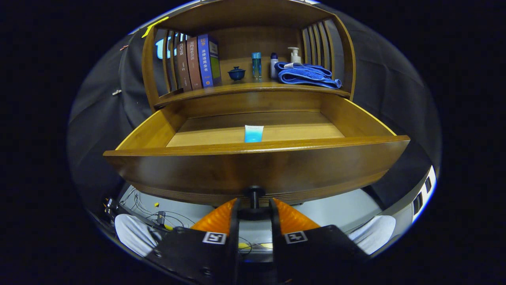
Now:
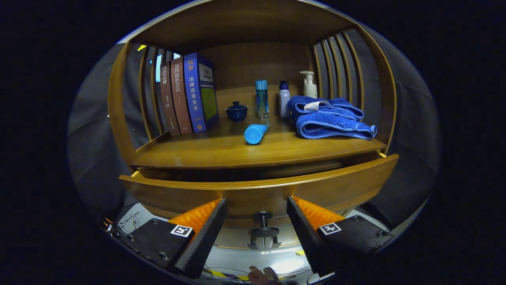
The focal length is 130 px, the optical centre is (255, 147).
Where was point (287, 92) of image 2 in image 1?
[276, 60]
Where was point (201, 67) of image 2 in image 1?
[210, 44]
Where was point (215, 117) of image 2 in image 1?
[218, 79]
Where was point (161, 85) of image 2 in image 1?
[178, 56]
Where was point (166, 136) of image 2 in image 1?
[180, 90]
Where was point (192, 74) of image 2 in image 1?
[204, 48]
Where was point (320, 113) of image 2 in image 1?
[294, 69]
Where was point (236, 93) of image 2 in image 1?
[237, 62]
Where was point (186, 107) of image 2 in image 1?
[198, 69]
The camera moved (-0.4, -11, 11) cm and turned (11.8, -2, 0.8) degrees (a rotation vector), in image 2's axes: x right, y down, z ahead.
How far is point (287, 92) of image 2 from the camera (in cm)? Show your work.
In image 1: (276, 60)
Lens distortion: too large to triangulate
Estimated depth ≈ 34.6 cm
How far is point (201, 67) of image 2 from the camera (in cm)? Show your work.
In image 1: (210, 44)
Lens distortion: too large to triangulate
Estimated depth ≈ 28.0 cm
